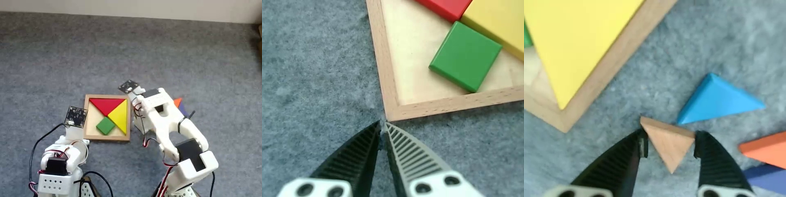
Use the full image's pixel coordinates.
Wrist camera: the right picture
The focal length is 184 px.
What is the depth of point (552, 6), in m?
0.075
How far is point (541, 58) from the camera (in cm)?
8.7
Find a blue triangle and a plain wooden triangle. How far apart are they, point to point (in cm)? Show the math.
Blue triangle: pixel (716, 100), depth ≈ 9.5 cm
Plain wooden triangle: pixel (668, 141), depth ≈ 11.1 cm
Gap in the image plane ≈ 3.5 cm
Depth gap = 11.1 - 9.5 = 1.6 cm
Distance = √(gap in the image plane² + depth gap²) = √(3.5² + 1.6²) = 3.8 cm
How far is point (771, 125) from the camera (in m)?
0.112
